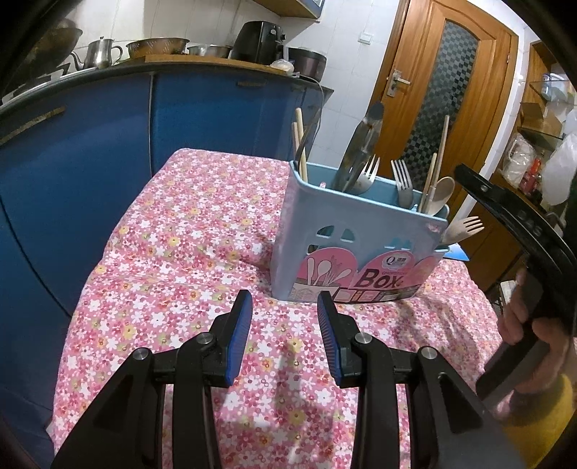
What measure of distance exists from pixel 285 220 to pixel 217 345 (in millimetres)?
126

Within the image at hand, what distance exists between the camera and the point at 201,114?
50.9cm

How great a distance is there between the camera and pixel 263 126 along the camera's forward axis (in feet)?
2.703

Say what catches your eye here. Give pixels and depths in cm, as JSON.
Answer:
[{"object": "pink flowered cloth", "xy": [188, 224], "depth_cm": 24.2}, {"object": "blue utensil box", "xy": [357, 231], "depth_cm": 16.1}, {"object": "pale spoon", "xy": [442, 193], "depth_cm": 21.1}, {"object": "metal utensil", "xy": [357, 152], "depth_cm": 17.8}]

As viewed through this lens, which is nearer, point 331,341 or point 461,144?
point 331,341

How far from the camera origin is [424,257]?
0.191 m

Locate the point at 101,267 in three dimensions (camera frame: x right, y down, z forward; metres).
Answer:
(-0.198, 0.028, 0.173)

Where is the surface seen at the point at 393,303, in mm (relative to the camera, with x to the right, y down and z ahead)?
(120, 71, 225)

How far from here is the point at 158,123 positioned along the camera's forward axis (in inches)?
15.74

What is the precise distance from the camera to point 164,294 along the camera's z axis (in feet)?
0.560

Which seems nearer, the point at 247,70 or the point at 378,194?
the point at 378,194

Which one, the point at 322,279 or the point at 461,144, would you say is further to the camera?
the point at 461,144

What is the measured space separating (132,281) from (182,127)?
18.40 inches

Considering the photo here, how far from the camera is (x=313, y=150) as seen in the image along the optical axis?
150.7cm

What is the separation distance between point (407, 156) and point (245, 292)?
1.439m

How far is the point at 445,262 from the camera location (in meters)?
0.318

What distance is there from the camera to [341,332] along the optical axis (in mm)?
84

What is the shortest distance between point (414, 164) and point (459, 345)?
1332 millimetres
